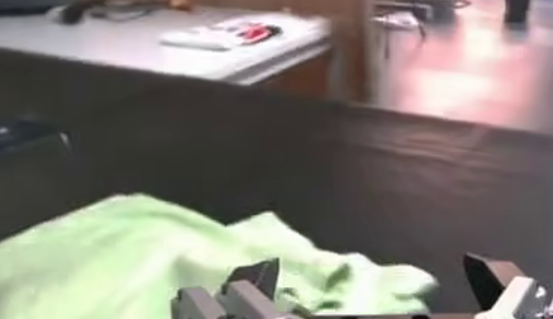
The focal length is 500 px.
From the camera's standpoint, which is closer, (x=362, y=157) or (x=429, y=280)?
(x=429, y=280)

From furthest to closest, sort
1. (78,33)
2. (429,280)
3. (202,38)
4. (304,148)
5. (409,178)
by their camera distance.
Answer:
(78,33) > (202,38) > (304,148) > (409,178) > (429,280)

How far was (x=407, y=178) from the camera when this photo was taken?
472 millimetres

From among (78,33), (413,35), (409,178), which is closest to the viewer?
(409,178)

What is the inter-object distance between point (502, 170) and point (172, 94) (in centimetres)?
50.4

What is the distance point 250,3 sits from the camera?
1625 millimetres

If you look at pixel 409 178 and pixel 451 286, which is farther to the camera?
pixel 409 178

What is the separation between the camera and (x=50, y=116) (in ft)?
2.388

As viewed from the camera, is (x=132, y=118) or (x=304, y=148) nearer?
(x=304, y=148)

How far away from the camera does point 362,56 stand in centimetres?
117.8

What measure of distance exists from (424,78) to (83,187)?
3136 mm

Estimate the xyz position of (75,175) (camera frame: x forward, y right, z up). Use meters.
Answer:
(0.557, -0.208, -0.016)

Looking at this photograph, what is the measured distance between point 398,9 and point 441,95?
2.273 metres

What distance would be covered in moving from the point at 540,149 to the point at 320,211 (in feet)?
0.814

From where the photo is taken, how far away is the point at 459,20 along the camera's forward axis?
15.773 feet

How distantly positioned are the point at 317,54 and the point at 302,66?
4.9 centimetres

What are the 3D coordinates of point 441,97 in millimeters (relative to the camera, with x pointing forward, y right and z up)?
(3000, 1036, 393)

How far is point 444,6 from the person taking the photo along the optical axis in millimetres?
5135

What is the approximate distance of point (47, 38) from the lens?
126.9 centimetres

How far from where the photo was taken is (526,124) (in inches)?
98.53

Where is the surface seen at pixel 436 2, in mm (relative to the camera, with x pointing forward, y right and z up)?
(5028, 1695, 1666)

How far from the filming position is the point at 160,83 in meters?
0.832

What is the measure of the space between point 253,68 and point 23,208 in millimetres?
561
